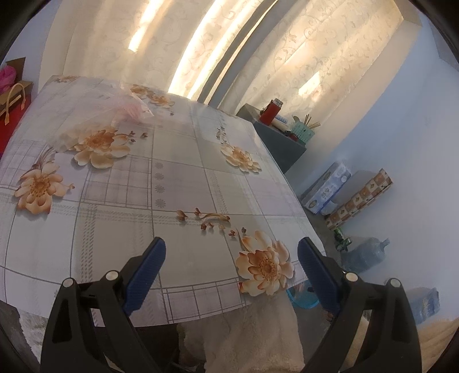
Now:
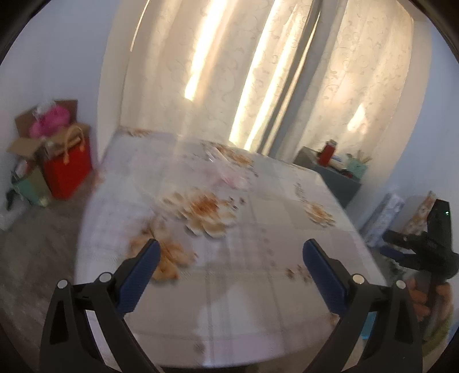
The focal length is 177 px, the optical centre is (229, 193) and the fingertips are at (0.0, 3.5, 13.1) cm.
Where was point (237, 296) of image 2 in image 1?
[106, 236]
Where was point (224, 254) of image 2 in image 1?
[103, 186]
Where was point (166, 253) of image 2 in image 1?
[46, 185]
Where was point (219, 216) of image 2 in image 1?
[111, 148]
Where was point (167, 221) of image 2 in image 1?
[58, 154]
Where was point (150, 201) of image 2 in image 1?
[49, 138]
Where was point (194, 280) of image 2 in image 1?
[64, 213]
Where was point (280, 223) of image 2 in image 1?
[184, 161]
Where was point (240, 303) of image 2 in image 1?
[107, 246]
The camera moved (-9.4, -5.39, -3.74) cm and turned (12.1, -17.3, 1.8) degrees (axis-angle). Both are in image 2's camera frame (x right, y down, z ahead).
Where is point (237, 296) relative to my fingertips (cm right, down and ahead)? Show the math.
Match in image 1: (106, 236)
Lens distortion: too large to triangulate
Estimated depth ~ 21.1 cm
Right of the camera ~ 1.0 cm
Down from the camera ~ 14.0 cm
From the fingertips = (right, down, depth) - fingertips = (1.0, 14.0, 21.1) - (0.0, 3.5, 13.1) = (1.0, 10.5, 8.0) cm
Between the fingers? no
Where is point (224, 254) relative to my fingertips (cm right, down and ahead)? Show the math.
Match in image 1: (103, 186)
Lens distortion: too large to triangulate
Estimated depth ~ 26.1 cm
Right of the camera ~ -0.8 cm
Down from the camera ~ 9.5 cm
From the fingertips = (right, down, depth) - fingertips = (-0.8, 9.5, 26.1) - (0.0, 3.5, 13.1) = (-0.8, 6.0, 13.0) cm
Between the fingers? no
